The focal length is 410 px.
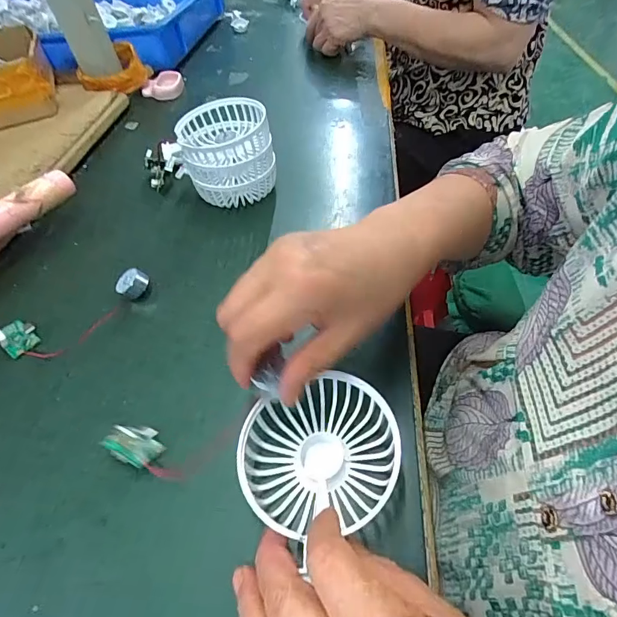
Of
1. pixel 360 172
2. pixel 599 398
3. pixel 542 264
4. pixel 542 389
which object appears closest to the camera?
pixel 599 398

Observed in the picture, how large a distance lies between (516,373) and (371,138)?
33.1 centimetres

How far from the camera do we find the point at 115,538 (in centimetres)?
25.5

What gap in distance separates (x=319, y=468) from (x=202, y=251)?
225 mm

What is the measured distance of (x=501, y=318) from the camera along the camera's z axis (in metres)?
0.559

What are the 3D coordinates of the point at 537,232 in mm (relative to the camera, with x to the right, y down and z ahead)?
(197, -67, 328)

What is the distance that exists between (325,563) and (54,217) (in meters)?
0.417

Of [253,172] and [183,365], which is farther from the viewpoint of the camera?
[253,172]

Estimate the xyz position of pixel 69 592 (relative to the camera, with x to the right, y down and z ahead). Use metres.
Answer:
(-0.123, 0.145, 0.242)

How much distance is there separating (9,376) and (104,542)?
0.494 feet

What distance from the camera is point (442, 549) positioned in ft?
1.135

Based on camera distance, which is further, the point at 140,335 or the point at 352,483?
the point at 140,335

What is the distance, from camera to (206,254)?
0.387 meters

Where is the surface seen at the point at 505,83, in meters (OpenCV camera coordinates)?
(0.340, -0.388, 0.633)

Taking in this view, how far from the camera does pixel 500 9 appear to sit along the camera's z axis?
49.4cm

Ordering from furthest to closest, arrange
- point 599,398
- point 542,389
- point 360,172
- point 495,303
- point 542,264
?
1. point 495,303
2. point 360,172
3. point 542,264
4. point 542,389
5. point 599,398

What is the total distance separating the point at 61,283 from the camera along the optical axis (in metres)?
0.375

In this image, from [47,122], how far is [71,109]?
39mm

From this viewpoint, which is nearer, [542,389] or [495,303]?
[542,389]

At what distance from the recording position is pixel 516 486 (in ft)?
0.901

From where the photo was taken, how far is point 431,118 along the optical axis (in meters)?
0.685

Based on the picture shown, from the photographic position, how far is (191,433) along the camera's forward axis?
28.5 cm

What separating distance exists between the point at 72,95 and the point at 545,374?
65.2cm
